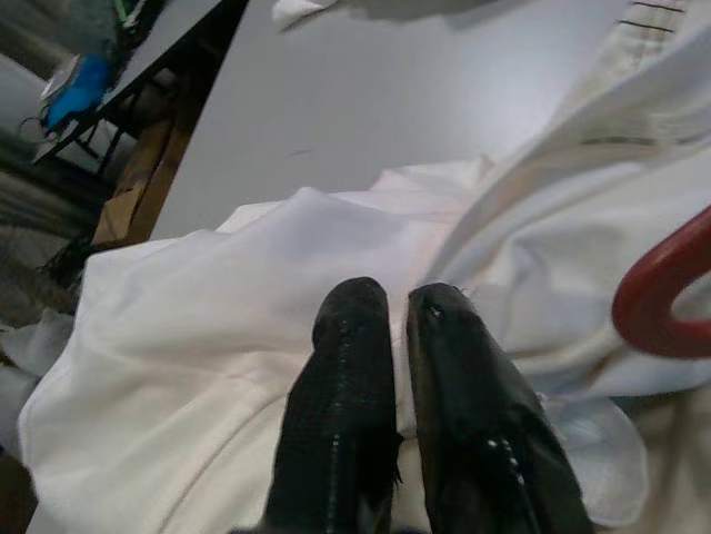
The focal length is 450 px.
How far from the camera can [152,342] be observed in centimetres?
13.4

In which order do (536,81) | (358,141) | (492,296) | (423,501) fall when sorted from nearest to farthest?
1. (423,501)
2. (492,296)
3. (536,81)
4. (358,141)

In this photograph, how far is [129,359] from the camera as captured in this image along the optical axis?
0.138 meters

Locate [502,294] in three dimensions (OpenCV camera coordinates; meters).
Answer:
(0.035, 0.006, 0.113)

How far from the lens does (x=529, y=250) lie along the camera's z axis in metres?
0.116

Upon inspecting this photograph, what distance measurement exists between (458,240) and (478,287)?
0.013m

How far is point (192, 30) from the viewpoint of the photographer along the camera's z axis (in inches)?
36.39

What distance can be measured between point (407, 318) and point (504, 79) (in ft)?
0.808

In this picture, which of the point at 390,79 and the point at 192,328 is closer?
the point at 192,328

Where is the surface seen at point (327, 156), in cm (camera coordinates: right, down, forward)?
(-2.8, -9.9, 39.3)

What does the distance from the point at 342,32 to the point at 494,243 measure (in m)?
0.416

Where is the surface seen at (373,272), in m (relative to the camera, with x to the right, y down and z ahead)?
(0.004, 0.000, 0.121)

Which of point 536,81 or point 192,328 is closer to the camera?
point 192,328

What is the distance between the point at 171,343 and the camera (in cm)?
13.3

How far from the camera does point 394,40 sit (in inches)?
15.28

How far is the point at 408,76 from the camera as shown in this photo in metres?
0.357

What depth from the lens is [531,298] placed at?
0.366ft

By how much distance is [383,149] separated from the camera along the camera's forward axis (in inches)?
13.49

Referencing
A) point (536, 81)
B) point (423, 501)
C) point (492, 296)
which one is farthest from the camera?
point (536, 81)

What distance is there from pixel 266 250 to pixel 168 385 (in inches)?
2.05

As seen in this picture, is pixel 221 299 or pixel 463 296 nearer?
pixel 463 296

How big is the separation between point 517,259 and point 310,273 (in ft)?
0.177
